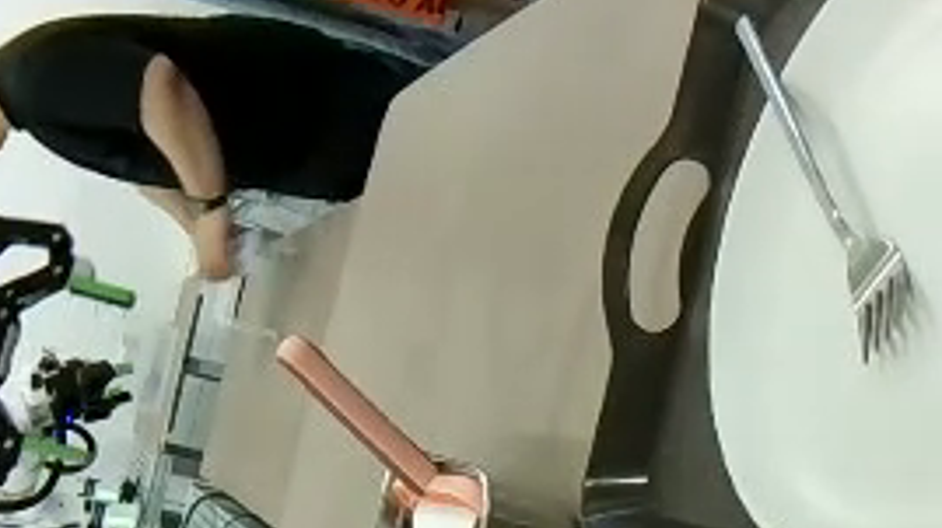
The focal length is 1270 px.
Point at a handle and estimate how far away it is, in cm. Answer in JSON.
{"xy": [341, 400], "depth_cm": 66.2}
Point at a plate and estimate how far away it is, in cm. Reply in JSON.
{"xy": [894, 470], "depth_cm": 41.5}
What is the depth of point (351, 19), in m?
3.371
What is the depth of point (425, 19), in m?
3.233
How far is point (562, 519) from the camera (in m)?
0.638
